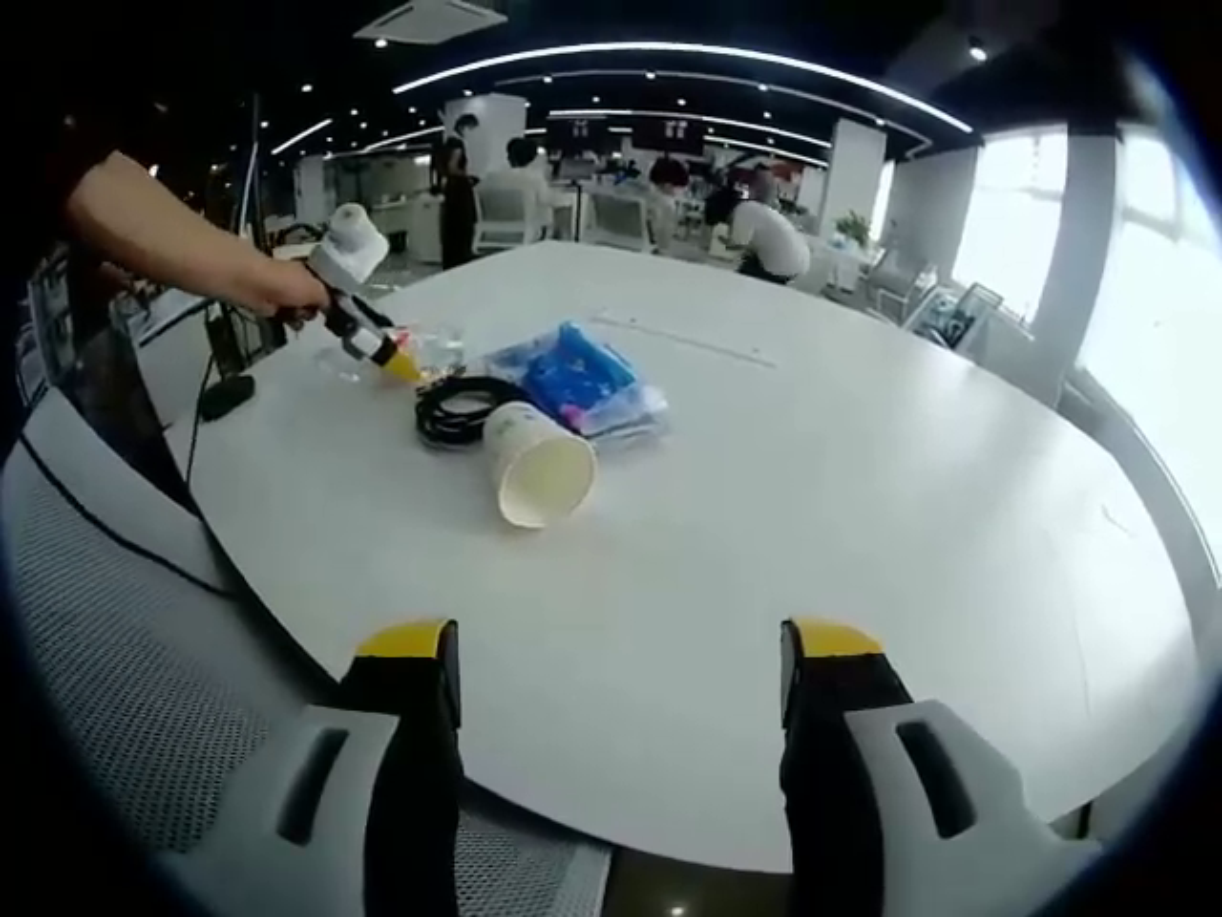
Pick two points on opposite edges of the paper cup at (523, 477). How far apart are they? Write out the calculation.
True span ≈ 7.0 cm
Endpoints: (501, 513), (557, 424)
Span in the image = sqrt((557 - 501)^2 + (513 - 424)^2) = 105 px
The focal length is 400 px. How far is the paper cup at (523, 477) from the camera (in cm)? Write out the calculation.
Depth = focal length * true span / span in the image = 400 * 7.0 / 105 = 26.7 cm
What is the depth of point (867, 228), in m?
2.604
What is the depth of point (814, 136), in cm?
367.7
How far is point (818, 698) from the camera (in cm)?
6.7
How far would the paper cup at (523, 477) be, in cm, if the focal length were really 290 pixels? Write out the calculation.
Depth = focal length * true span / span in the image = 290 * 7.0 / 105 = 19.3 cm
